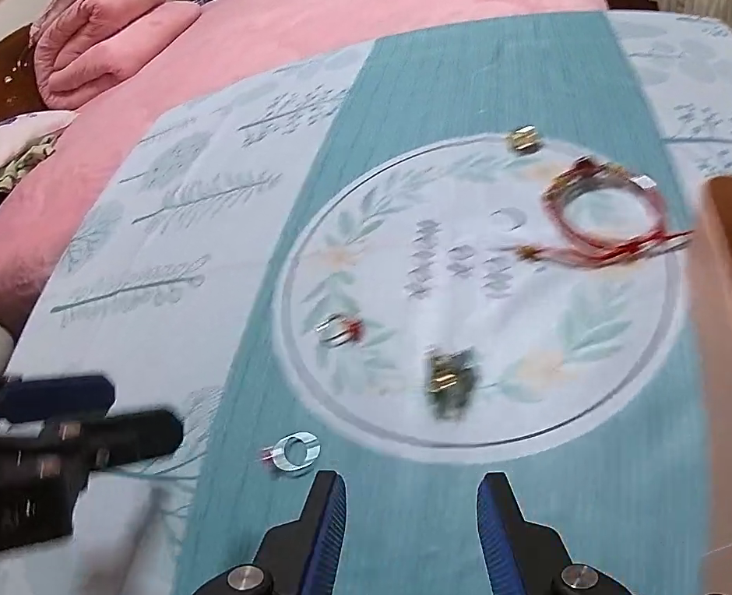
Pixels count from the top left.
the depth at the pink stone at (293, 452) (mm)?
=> 193 mm
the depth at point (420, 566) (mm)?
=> 147 mm
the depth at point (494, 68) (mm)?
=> 339 mm
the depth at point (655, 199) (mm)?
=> 211 mm
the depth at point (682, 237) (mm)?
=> 192 mm
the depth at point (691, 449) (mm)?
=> 137 mm
